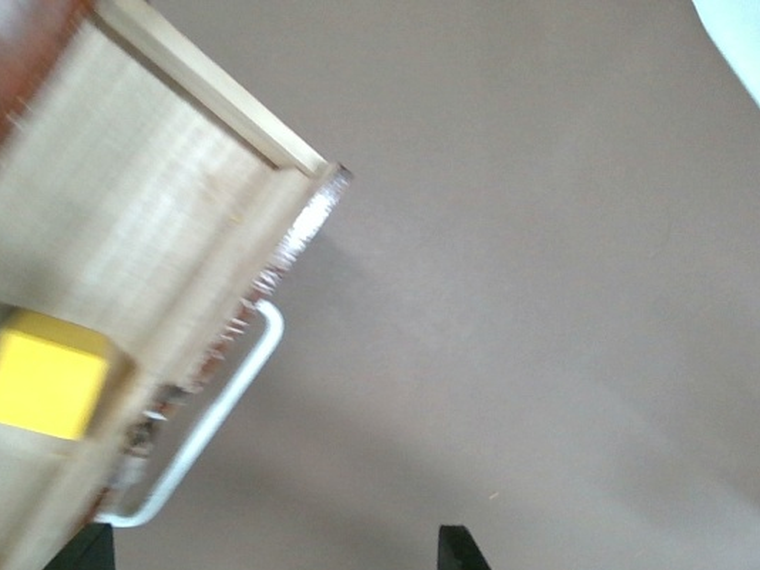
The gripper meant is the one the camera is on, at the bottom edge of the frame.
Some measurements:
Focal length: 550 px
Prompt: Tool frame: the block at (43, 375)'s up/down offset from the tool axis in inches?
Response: 1.3 inches up

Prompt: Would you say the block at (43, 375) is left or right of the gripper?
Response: left

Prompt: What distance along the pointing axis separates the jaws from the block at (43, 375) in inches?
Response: 6.1 inches

